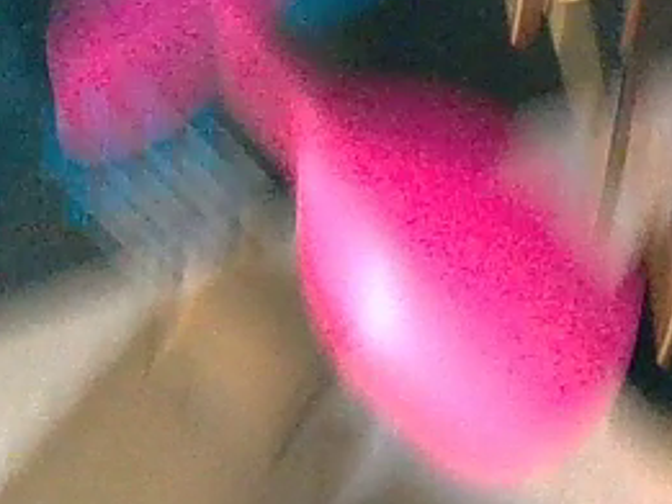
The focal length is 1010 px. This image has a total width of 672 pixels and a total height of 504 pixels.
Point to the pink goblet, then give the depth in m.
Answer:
[459,304], 0.276 m

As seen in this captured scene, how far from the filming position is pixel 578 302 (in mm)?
287

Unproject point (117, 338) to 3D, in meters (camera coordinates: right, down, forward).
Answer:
(-0.154, 0.061, 0.733)

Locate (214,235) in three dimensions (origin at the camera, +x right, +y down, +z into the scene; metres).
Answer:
(-0.085, -0.012, 0.728)

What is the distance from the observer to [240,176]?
26.77 inches

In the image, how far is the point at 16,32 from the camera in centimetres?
61.0

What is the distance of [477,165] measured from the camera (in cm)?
28.3

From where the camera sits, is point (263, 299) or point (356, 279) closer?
point (356, 279)

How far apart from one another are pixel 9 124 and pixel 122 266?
0.480 feet

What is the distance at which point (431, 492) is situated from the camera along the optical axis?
0.496 meters

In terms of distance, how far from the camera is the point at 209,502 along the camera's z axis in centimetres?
58.1

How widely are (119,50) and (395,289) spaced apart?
0.095m

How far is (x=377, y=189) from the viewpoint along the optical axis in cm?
27.5

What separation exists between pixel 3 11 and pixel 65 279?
0.818 feet

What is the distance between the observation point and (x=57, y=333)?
78.3 cm

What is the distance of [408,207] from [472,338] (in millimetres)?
41
